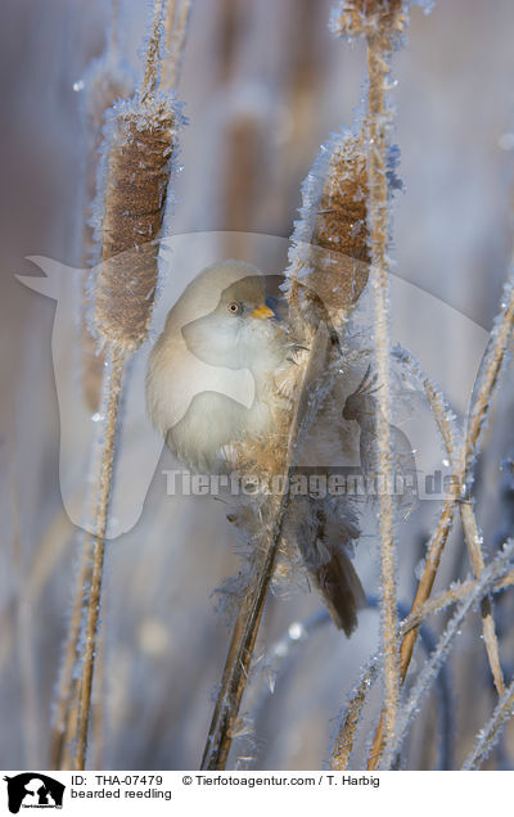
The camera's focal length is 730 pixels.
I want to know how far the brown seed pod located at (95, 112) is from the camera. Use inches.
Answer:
11.9 inches.
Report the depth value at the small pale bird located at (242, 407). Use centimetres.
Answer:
28.5 centimetres.
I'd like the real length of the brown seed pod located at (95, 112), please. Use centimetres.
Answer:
14.7 centimetres.
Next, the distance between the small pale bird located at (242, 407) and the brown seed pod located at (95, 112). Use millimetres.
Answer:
138 millimetres.
